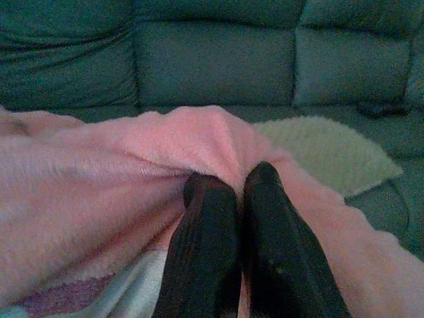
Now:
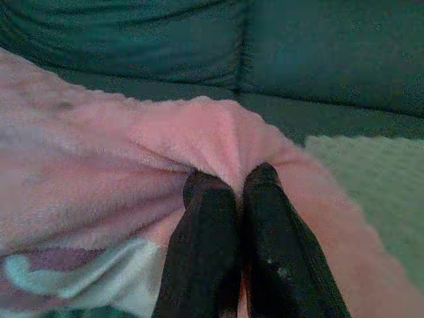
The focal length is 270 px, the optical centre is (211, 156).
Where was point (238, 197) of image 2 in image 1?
on the gripper
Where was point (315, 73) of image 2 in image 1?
[190, 86]
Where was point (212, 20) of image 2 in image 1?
[109, 58]
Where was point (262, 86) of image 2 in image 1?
[156, 99]
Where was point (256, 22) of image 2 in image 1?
[142, 55]
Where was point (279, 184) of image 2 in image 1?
on the gripper
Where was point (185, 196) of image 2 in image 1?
on the gripper
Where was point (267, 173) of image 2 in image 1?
on the gripper
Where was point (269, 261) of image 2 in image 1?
on the gripper
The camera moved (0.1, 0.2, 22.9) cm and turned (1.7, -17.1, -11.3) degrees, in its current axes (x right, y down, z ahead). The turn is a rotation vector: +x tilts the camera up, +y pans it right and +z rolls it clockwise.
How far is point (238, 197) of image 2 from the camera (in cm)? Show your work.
Same point in image 1: it moves with the camera, so can't triangulate
Estimated depth ≈ 7.8 cm
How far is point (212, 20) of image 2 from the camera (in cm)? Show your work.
Same point in image 1: (109, 58)
Lens distortion: small
Without the rotation = (109, 58) rotated by (-1.7, 17.1, 11.3) degrees = (213, 63)
Parallax in y = 63 - 20 = 43 px
Pixels from centre = 63 - 156 = -93 px
Depth = (focal length × move down - pixels from centre × move ahead) / parallax = (270 × 0.2 - (-93) × 22.9) / 43 = (54 - (-2129.7)) / 43 = 2183.7 / 43 = 50.8 cm
